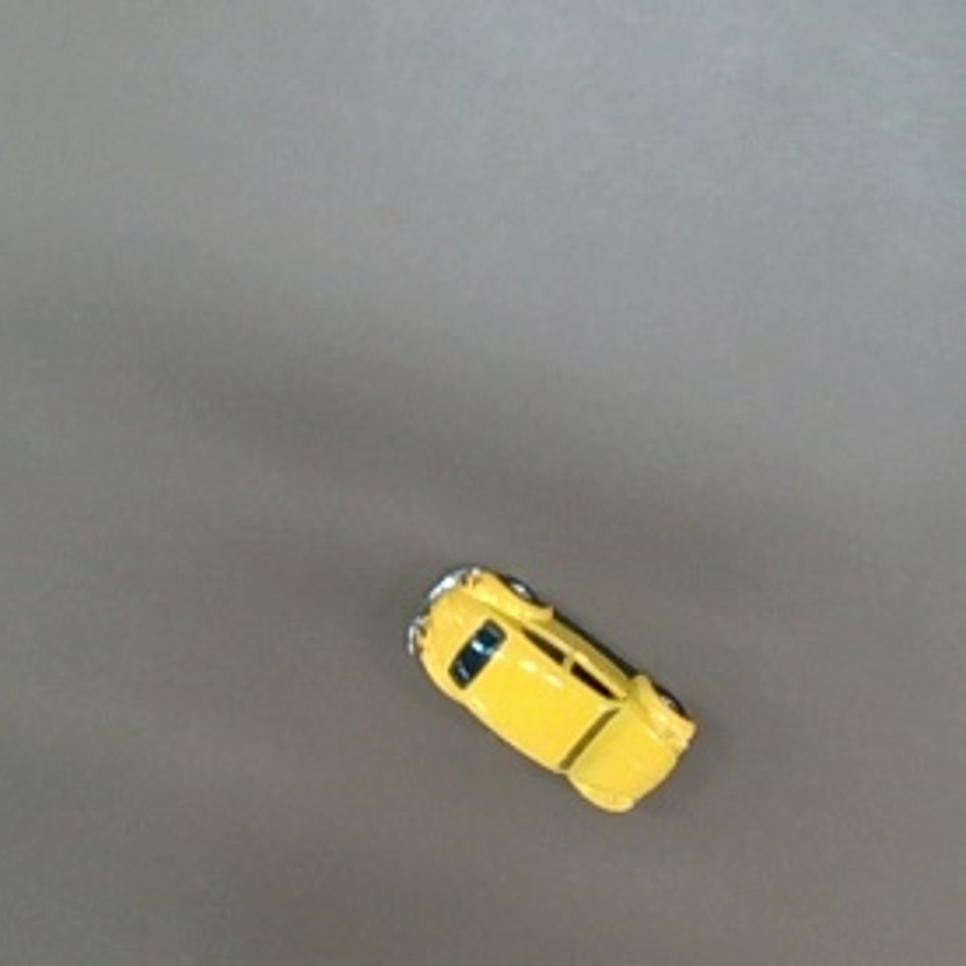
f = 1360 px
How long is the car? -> ~4.2 in.
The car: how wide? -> ~1.9 in.
